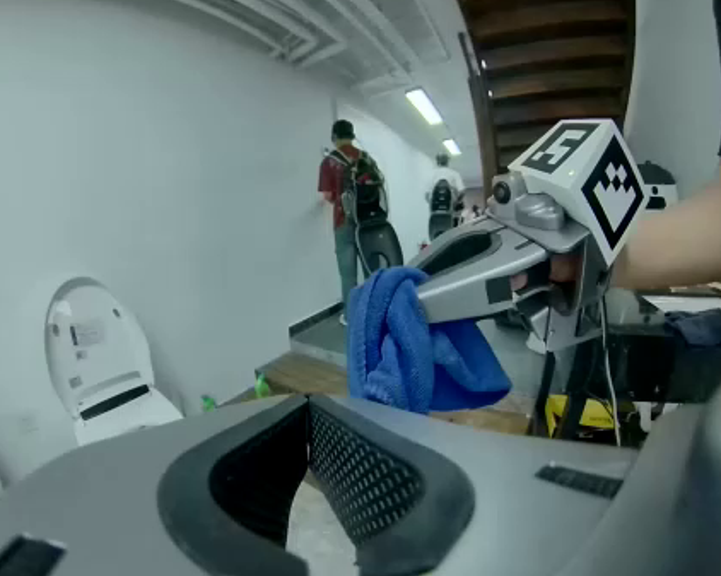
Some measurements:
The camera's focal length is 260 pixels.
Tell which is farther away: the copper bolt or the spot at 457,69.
I'd need a view that shows the copper bolt, and this one doesn't.
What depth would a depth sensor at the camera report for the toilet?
~0.8 m
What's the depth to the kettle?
I can't spot any kettle.
